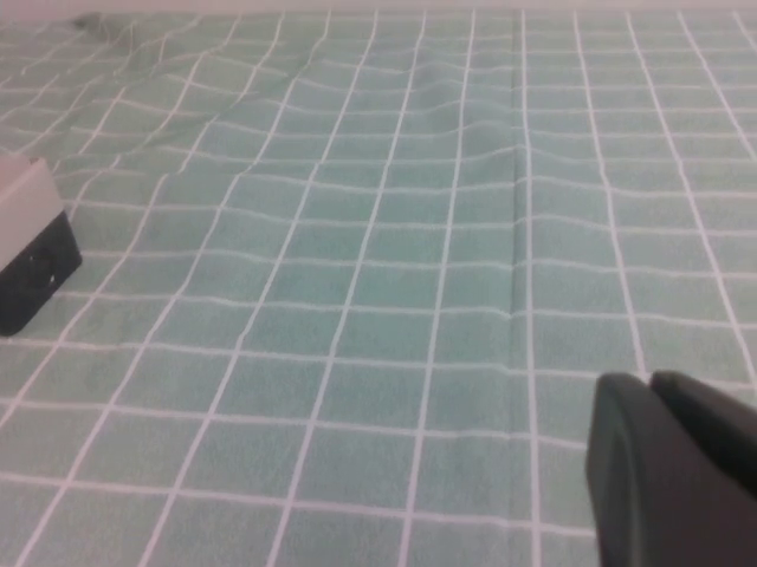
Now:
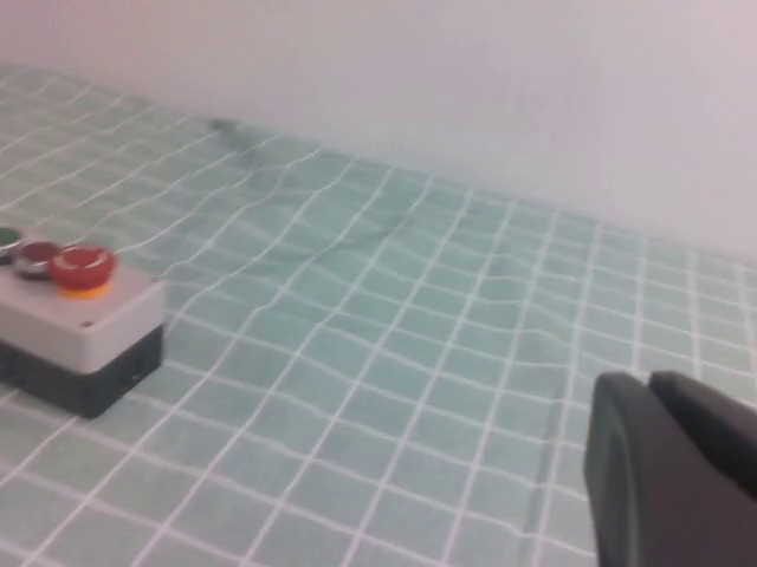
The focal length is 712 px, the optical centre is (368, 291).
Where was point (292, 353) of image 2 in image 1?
[216, 209]
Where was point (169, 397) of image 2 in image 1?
[90, 286]
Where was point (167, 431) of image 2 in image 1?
[91, 317]
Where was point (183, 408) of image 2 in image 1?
[106, 291]
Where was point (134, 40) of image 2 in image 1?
out of view
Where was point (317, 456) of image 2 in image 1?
[267, 300]
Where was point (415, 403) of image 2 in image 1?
[366, 224]
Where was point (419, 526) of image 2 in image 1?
[396, 333]
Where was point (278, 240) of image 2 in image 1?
[175, 110]
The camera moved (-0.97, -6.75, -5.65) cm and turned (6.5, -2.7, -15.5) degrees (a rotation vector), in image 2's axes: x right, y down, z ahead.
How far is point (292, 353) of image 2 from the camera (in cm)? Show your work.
Same point in image 1: (216, 209)
Lens distortion: small
Without the rotation = (216, 209) rotated by (-6.5, 2.7, 15.5) degrees = (268, 257)
Disparity in y = 257 − 353 = -96 px
Pixels from centre = 257 − 291 = -34 px
Depth = (focal length × move down − pixels from centre × move ahead) ÷ disparity = (712 × (-6.75) − (-34) × (-5.65)) ÷ (-96) = (-4806 − 192.1) ÷ (-96) = -4998.1 ÷ (-96) = 52.1 cm
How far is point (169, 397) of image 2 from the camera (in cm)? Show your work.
Same point in image 1: (90, 286)
Lens distortion: small
Without the rotation = (90, 286) rotated by (-6.5, 2.7, 15.5) degrees = (128, 297)
Disparity in y = 297 − 397 = -100 px
Pixels from centre = 297 − 291 = 6 px
Depth = (focal length × move down − pixels from centre × move ahead) ÷ disparity = (712 × (-6.75) − 6 × (-5.65)) ÷ (-100) = (-4806 − (-33.9)) ÷ (-100) = -4772.1 ÷ (-100) = 47.7 cm
